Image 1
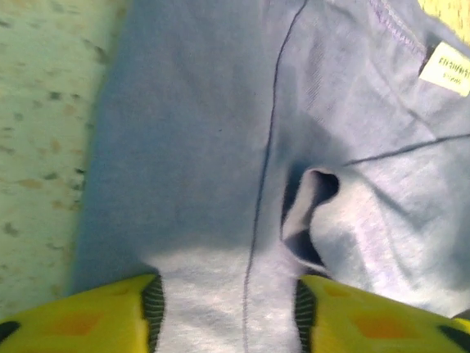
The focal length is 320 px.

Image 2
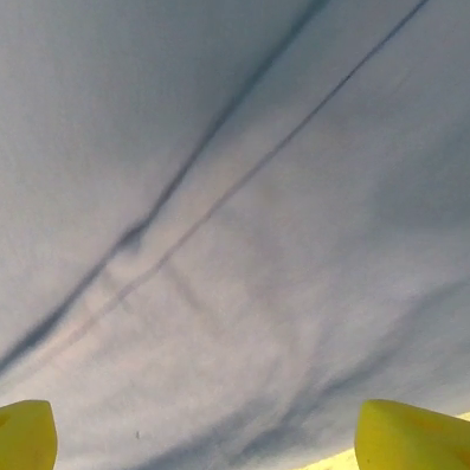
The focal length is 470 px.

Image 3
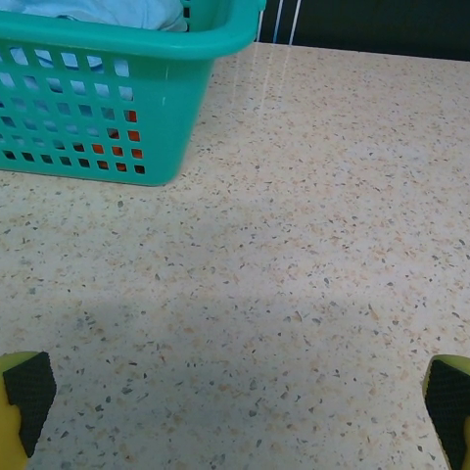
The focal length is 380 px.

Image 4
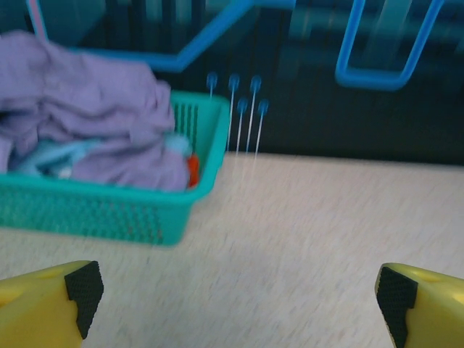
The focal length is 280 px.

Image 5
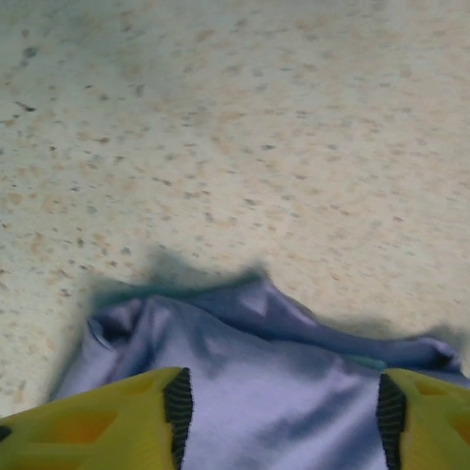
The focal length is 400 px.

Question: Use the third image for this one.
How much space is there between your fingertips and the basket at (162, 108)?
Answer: 0.129 m

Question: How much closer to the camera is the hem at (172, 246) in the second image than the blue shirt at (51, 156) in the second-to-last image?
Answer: 0.171 m

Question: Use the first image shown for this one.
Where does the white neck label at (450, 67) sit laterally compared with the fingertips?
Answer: 0.109 m to the right

